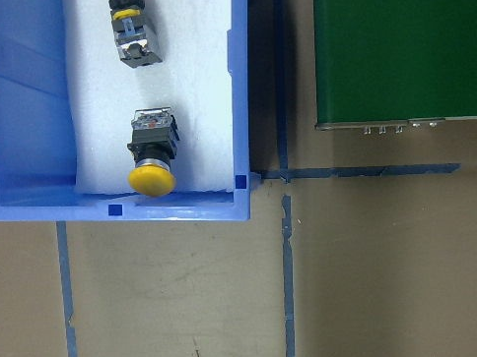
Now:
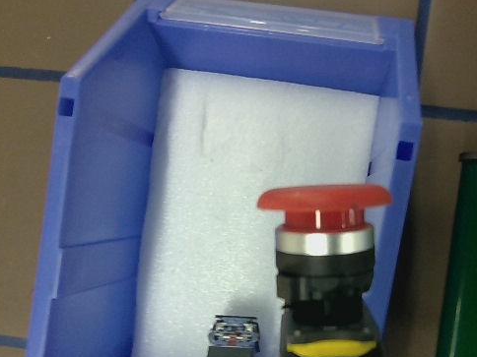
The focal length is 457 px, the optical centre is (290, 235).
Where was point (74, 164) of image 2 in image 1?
out of view
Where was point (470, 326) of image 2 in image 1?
[336, 78]
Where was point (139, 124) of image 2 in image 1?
out of view
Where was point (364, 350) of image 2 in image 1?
moved
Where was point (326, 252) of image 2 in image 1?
out of view
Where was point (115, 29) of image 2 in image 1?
out of view
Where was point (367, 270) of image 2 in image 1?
moved
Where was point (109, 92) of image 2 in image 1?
out of view
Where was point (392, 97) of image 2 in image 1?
out of view
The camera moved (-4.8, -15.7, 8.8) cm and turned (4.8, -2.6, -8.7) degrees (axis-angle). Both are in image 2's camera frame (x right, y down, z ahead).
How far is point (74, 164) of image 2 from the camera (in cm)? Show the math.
In image 1: out of view, so can't triangulate
Depth ≈ 26.7 cm
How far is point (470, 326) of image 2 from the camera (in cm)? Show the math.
In image 1: (336, 78)
Lens distortion: small
Without the rotation = (336, 78) rotated by (-4.8, 2.6, 8.7) degrees = (376, 129)
Parallax in y = 129 − 326 = -197 px
Pixels from centre = 129 − 235 = -106 px
Depth = (focal length × move down − pixels from centre × move ahead) ÷ parallax = (457 × (-15.7) − (-106) × 8.8) ÷ (-197) = (-7174.9 − (-932.8)) ÷ (-197) = -6242.1 ÷ (-197) = 31.7 cm
